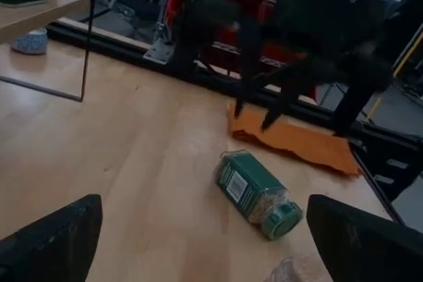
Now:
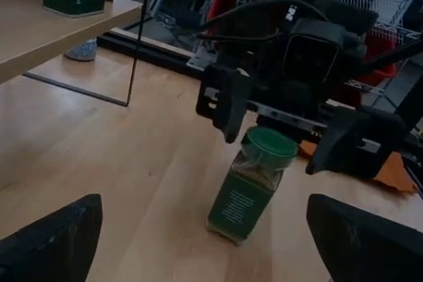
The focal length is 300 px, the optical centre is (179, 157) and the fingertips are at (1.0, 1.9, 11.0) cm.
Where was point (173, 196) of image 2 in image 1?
[129, 190]
